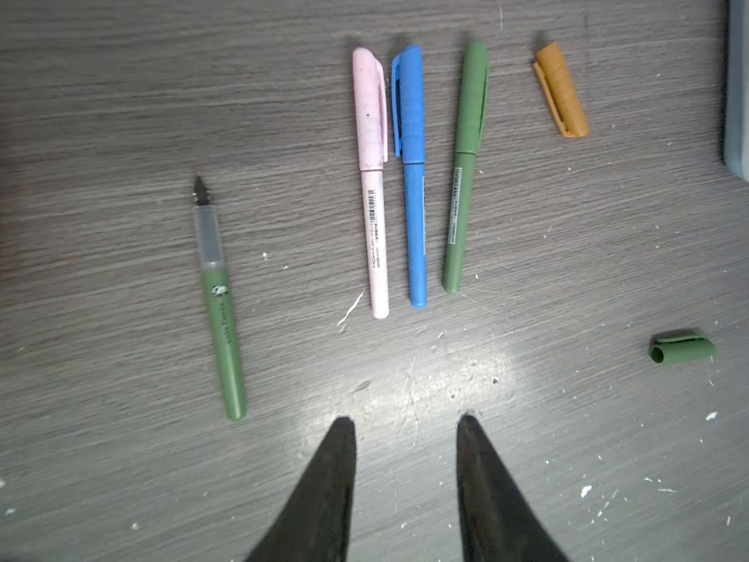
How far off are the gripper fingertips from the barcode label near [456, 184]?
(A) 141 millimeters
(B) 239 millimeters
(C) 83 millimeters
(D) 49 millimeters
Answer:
(A)
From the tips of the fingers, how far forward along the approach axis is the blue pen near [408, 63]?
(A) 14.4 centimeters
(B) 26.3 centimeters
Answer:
(A)
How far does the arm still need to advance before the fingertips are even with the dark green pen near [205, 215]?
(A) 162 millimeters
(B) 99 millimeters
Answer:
(B)
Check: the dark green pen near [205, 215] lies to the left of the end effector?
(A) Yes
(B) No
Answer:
(A)
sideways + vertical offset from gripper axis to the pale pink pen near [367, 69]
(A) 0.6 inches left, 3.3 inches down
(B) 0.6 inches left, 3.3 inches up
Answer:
(B)
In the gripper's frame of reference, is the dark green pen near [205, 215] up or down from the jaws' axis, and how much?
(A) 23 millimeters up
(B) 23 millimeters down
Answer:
(A)
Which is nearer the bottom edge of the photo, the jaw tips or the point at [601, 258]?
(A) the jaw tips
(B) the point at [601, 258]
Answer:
(A)
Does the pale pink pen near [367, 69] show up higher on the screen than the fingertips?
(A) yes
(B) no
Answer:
(A)
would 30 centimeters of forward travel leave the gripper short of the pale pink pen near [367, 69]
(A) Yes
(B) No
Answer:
(B)
